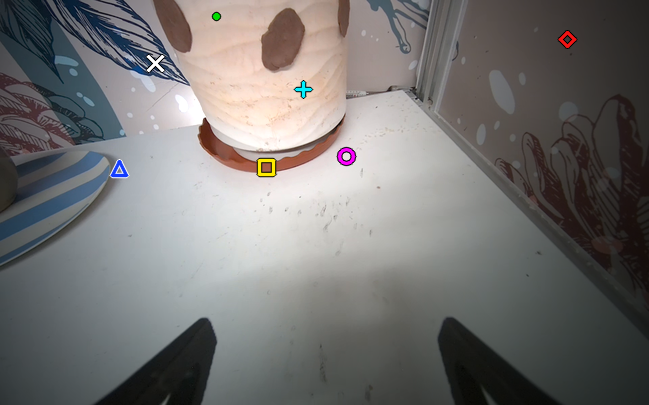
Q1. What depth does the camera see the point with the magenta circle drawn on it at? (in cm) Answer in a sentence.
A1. The point with the magenta circle drawn on it lies at roughly 30.9cm from the camera.

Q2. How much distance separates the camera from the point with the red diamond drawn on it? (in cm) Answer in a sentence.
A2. Relative to the camera, the point with the red diamond drawn on it sits at a depth of 23.0cm.

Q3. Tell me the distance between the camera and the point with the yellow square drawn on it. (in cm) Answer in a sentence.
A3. In camera coordinates, the point with the yellow square drawn on it has a depth of 29.1cm.

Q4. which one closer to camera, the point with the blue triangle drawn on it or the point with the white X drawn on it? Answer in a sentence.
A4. The point with the blue triangle drawn on it and the point with the white X drawn on it differ in depth, and the closer of them is the point with the blue triangle drawn on it.

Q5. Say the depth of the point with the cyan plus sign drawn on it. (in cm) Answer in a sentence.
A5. The point with the cyan plus sign drawn on it has a depth from the camera of 23.5cm.

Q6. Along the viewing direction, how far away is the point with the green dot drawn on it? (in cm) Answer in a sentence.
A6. The depth at the point with the green dot drawn on it is 18.1cm.

